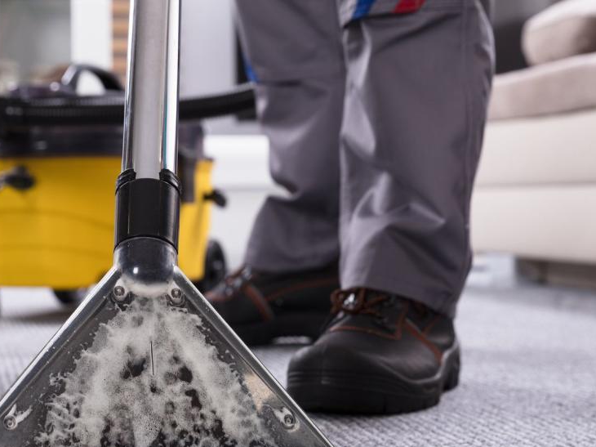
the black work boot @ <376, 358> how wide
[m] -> 0.11 m.
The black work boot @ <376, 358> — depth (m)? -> 1.38 m.
